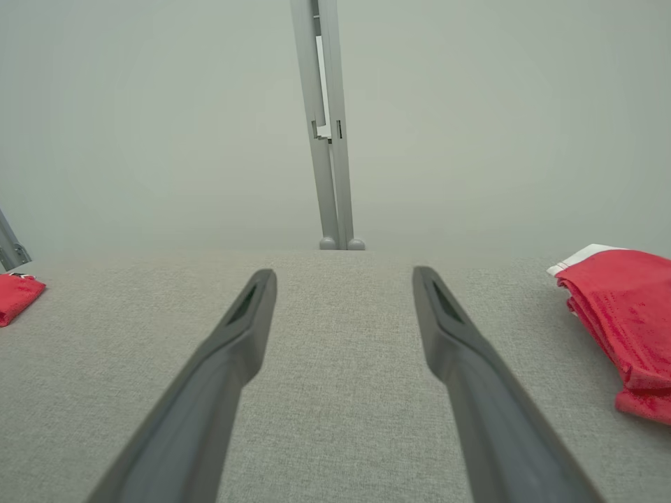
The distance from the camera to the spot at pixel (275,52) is 644 millimeters.
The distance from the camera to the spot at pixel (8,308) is 400 millimeters.
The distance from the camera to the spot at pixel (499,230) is 706 millimeters.
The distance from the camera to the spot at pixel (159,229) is 900 millimeters.
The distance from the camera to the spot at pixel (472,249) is 736 millimeters.
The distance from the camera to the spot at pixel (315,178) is 746 millimeters.
